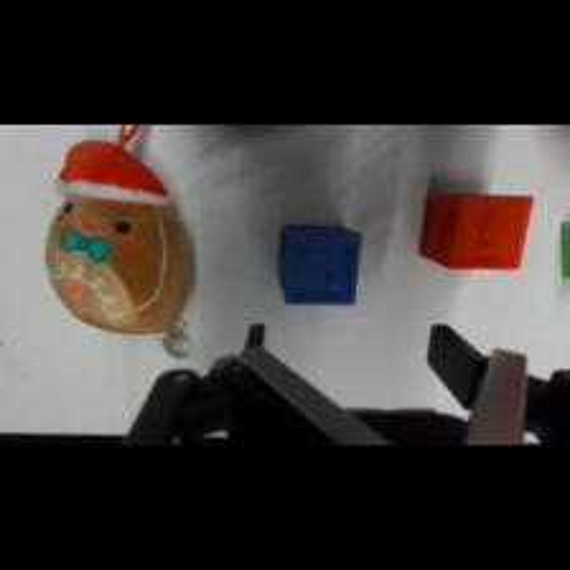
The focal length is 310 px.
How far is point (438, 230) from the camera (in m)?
0.25
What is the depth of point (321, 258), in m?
0.23
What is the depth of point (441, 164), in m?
0.26
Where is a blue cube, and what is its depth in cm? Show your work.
Location: (319, 265)
Edges: (281, 264), (357, 264)
Size in pixels = 357 − 281 = 76 px
Physical size ≈ 5.7 cm
Distance = focal length × physical size / size in pixels = 310 × 5.7 / 76 = 23.2 cm
